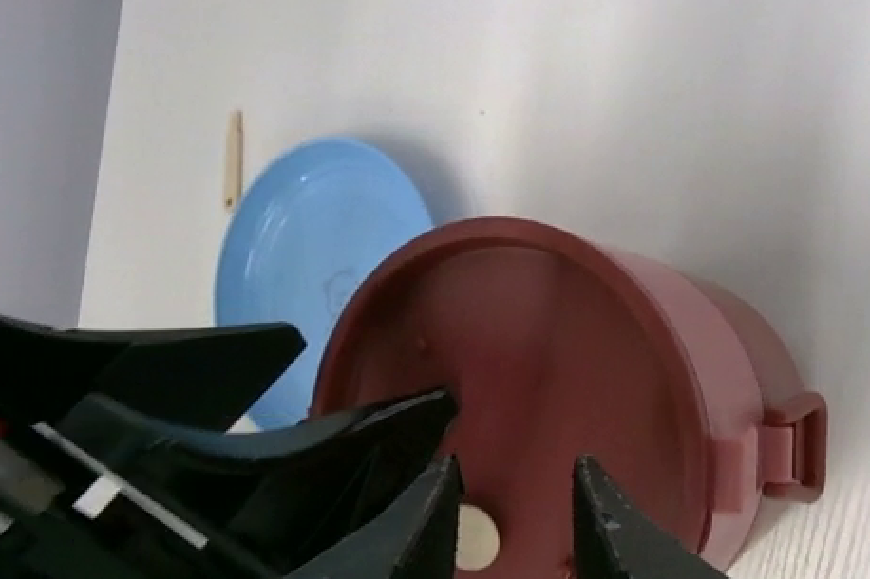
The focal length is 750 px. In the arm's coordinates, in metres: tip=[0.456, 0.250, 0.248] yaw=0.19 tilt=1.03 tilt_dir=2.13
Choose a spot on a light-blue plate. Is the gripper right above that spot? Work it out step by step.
Light-blue plate: at (333, 205)
Spot straight below the gripper: (644, 448)
Gap right in the picture ~ -0.269 m
Gap up in the picture ~ 0.140 m
Picture right, in the arm's axes = (cos(yaw), sin(yaw)) = (cos(0.19), sin(0.19)) = (0.982, 0.189)
Picture up, in the arm's axes = (-sin(yaw), cos(yaw)) = (-0.189, 0.982)
Move = gap right * picture right + gap up * picture up = -0.269 * (0.982, 0.189) + 0.140 * (-0.189, 0.982) = (-0.291, 0.087) m
Target = tip + move = (0.456, 0.250) + (-0.291, 0.087) = (0.165, 0.337) m
Length of the move = sqrt((-0.291)**2 + 0.087**2) = 0.304 m
Lined up (within 0.02 m)? 0.304 >= 0.02, so no
